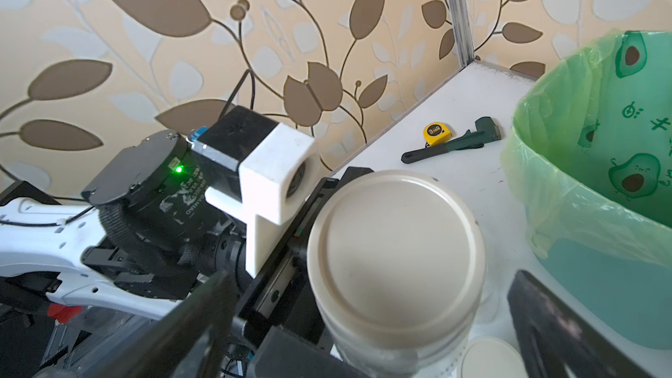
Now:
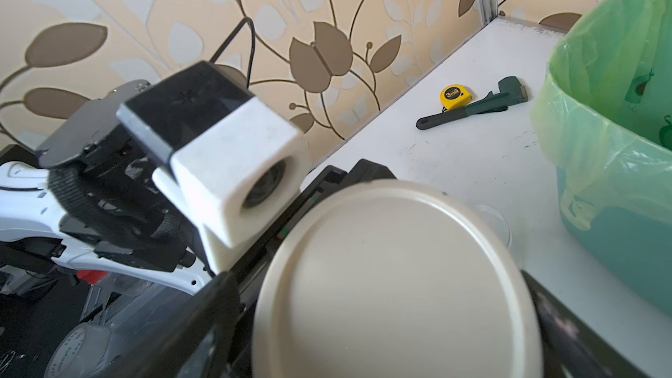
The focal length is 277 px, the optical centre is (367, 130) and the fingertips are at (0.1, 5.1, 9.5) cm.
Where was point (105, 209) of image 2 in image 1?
[141, 238]
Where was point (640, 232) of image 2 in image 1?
[589, 259]
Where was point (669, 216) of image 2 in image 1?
[604, 246]
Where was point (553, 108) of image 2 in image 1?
[517, 155]
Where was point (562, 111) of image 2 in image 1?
[523, 158]
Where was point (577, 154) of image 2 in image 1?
[536, 194]
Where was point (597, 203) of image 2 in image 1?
[551, 235]
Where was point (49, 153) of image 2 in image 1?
[97, 193]
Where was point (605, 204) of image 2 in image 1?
[557, 236]
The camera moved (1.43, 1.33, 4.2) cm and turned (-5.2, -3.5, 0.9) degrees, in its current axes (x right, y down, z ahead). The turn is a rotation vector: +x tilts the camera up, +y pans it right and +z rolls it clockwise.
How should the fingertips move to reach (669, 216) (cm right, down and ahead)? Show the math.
Match in image 1: (604, 246)
Lens distortion: small
With the camera's turn undone = (604, 246) rotated by (5.2, 3.5, -0.9) degrees = (628, 219)
Shift in x = 628 − 669 = -41 px
Pixels from centre = 628 − 367 = 261 px
Depth = (focal length × move right − pixels from centre × move ahead) ÷ shift = (277 × 1.43 − 261 × 4.2) ÷ (-41) = (396.11 − 1096.2) ÷ (-41) = -700.09 ÷ (-41) = 17.1 cm
Right of the camera ≈ 18.7 cm
Down from the camera ≈ 5.0 cm
Offset = (right, down, depth) − fingertips = (18.7, 5.0, 17.1) − (0.1, 5.1, 9.5) = (18.6, -0.1, 7.6) cm
Between the fingers? no
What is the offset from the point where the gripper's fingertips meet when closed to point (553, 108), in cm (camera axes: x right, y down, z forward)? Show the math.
Match in image 1: (517, 155)
Lens distortion: small, but non-square pixels can throw off triangulation
Estimated depth ≈ 22.8 cm
Right of the camera = (x − centre x) × depth ÷ focal length = (553 − 367) × 22.8 ÷ 277 = 15.3 cm
Down from the camera = (y − centre y) × depth ÷ focal length = (108 − 130) × 22.8 ÷ 277 = -1.8 cm
Offset = (right, down, depth) − fingertips = (15.3, -1.8, 22.8) − (0.1, 5.1, 9.5) = (15.2, -6.9, 13.3) cm
Between the fingers? no
